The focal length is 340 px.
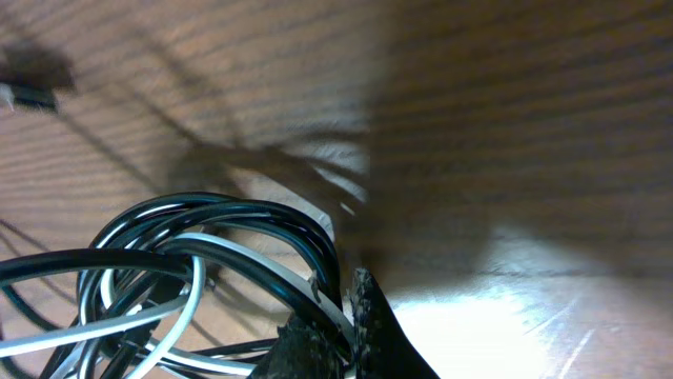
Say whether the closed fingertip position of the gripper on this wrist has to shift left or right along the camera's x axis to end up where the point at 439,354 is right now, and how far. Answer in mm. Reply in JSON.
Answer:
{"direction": "right", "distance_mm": 31}

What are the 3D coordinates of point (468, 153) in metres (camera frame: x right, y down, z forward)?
(0.030, -0.008, 0.076)

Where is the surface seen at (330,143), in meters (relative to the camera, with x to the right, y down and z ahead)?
(-0.001, -0.011, 0.087)

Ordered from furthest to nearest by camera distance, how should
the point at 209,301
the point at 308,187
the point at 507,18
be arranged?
the point at 209,301 → the point at 308,187 → the point at 507,18

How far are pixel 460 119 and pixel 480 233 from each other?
0.028 m

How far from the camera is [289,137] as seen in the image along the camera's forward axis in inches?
3.54

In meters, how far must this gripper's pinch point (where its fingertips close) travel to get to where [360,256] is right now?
0.018

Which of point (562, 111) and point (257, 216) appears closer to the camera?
point (562, 111)

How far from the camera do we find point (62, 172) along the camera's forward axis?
5.01 inches

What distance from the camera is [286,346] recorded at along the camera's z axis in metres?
0.062

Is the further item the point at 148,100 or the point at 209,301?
the point at 209,301

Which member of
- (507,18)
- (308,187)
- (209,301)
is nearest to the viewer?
(507,18)

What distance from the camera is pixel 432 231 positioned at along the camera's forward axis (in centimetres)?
8.6

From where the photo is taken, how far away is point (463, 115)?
2.91 inches

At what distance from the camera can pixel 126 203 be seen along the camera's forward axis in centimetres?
12.1

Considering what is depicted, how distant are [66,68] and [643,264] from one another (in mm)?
165

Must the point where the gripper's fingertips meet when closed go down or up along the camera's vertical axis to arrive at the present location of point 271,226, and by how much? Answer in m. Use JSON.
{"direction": "up", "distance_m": 0.024}

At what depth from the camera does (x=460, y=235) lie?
0.274 feet

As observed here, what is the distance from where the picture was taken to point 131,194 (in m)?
0.119

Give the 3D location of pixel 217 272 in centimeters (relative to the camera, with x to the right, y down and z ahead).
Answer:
(-4.0, 2.9, 11.7)

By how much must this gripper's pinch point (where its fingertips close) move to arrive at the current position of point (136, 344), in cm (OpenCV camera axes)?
(-5.9, 1.2, 0.7)

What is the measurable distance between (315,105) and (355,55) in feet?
0.050

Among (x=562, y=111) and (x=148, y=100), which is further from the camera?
(x=148, y=100)

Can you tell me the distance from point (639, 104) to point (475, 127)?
0.028 metres

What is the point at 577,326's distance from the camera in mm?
81
